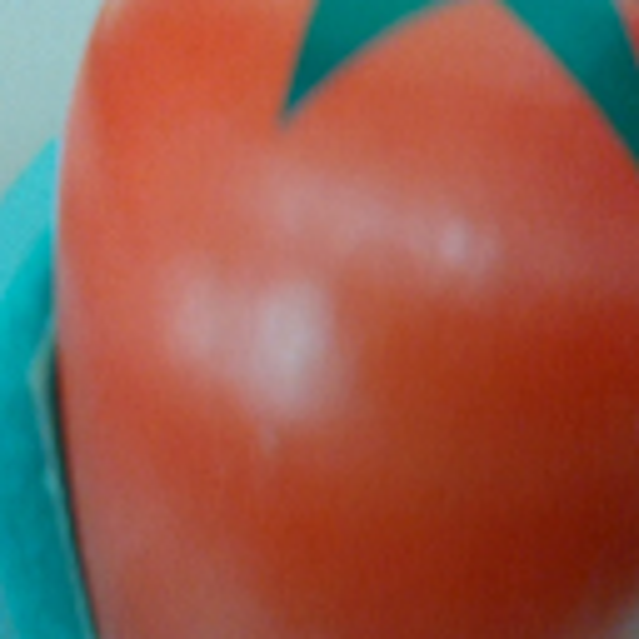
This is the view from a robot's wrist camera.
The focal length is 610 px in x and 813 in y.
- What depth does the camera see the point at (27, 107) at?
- 18.0 cm
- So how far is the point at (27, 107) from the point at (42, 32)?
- 1.7 cm
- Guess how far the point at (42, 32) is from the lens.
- 17.7 cm
